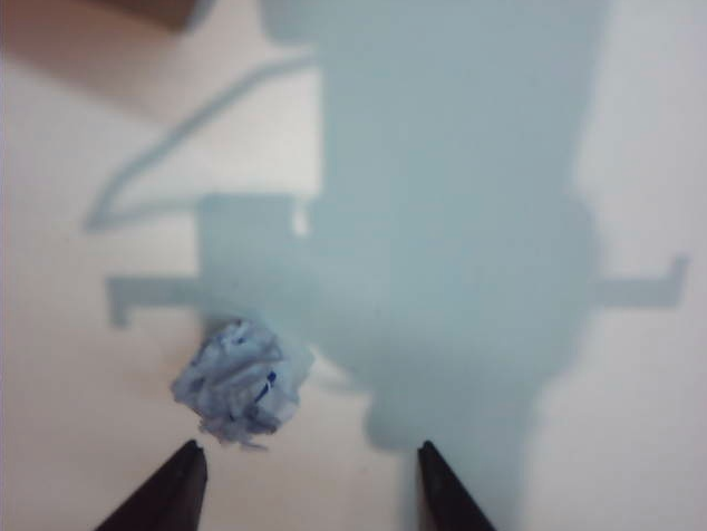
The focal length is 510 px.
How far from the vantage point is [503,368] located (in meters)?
0.179

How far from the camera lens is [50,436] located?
0.613 ft

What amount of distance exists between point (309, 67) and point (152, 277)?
0.084m

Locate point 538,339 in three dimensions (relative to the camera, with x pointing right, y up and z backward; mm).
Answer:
(64, -26, -176)

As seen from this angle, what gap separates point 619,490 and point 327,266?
0.143m

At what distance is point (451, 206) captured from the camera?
16.2 cm

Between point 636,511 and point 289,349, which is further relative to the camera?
point 636,511

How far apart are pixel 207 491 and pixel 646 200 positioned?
18.6 cm

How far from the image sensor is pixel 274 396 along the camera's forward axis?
158 mm

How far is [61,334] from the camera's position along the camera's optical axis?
175mm

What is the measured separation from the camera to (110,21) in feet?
0.480

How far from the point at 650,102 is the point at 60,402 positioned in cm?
21.9

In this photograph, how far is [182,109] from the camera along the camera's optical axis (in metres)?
0.153

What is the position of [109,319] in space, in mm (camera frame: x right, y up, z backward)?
(-82, -18, -173)

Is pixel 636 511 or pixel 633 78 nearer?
pixel 633 78

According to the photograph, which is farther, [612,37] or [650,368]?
[650,368]

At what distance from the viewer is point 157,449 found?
18.9cm
